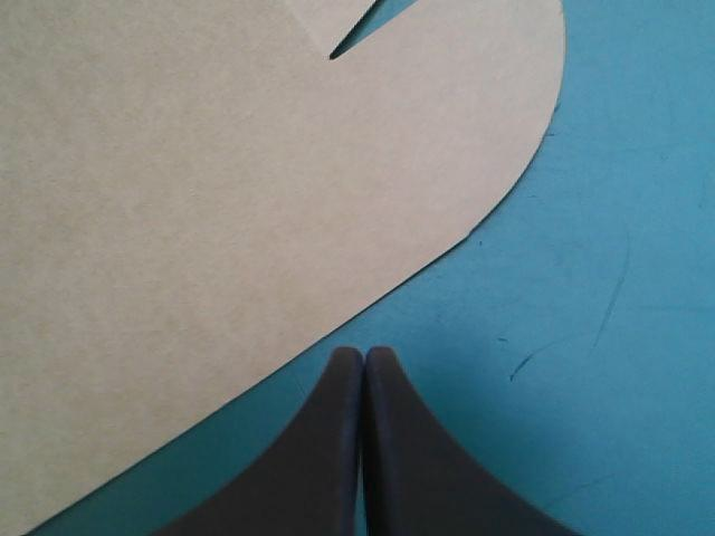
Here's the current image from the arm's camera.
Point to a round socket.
Not found.

Range to the surface at x=227, y=501? I need it in centimetres. Digits only.
7

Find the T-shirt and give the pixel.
T-shirt not found.

Find the notch and give the pixel.
x=352, y=34

